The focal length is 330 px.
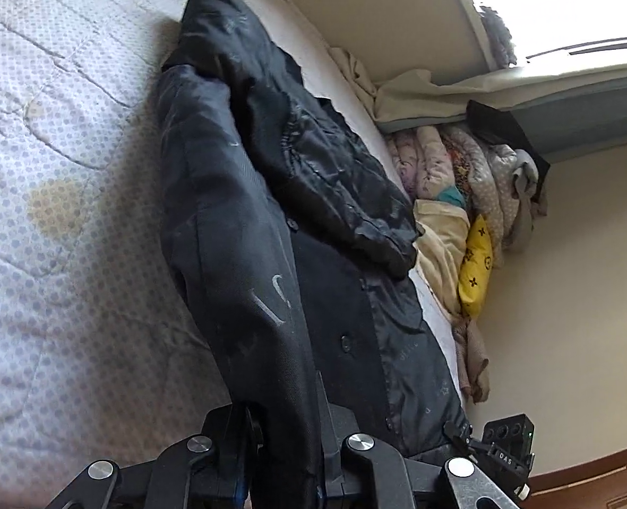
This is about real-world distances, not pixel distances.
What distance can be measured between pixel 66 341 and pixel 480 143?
3.760 feet

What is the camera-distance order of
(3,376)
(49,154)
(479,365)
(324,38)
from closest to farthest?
(3,376) → (49,154) → (479,365) → (324,38)

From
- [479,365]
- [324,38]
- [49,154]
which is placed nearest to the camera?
[49,154]

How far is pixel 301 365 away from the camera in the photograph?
0.091 m

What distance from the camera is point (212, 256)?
0.354ft

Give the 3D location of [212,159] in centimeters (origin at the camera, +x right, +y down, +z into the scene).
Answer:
(-4.4, -4.3, 13.7)

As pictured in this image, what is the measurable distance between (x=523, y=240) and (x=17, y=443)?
1.405 meters

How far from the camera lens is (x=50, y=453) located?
0.285 feet

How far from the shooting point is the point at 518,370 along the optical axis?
0.948 meters

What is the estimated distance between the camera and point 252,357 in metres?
0.093

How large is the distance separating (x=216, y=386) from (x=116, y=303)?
0.276ft

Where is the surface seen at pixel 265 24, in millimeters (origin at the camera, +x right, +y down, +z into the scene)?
(-79, -462, 527)

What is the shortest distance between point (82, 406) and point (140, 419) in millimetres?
34

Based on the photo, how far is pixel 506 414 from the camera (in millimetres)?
885

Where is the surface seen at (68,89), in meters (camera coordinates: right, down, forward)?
(-0.157, -0.120, 0.154)

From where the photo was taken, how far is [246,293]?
0.325ft

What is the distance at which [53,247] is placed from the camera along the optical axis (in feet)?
0.418

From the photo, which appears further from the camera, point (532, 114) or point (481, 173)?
point (532, 114)

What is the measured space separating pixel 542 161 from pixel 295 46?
1134 mm

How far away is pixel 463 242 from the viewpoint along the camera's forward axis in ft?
3.228

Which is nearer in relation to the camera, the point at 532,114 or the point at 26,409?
the point at 26,409

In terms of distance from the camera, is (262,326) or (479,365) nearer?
(262,326)

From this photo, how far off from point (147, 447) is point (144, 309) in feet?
0.257
